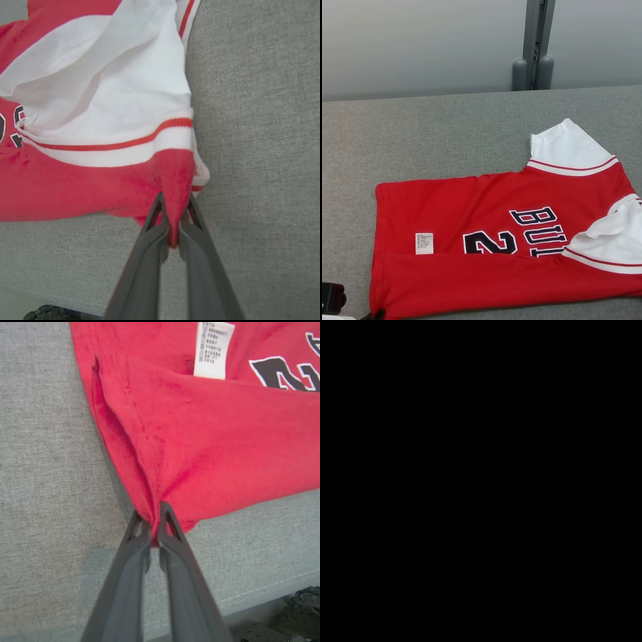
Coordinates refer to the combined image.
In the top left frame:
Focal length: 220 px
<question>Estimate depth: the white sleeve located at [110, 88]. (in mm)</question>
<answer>about 143 millimeters</answer>
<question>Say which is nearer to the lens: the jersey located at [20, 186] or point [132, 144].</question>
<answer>point [132, 144]</answer>
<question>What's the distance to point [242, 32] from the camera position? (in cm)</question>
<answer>about 12.4 centimeters</answer>
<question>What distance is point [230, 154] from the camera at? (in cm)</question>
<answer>about 11.7 centimeters</answer>
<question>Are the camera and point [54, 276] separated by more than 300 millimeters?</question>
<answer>no</answer>
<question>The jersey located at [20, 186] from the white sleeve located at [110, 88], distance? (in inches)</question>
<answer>about 4.4 inches</answer>
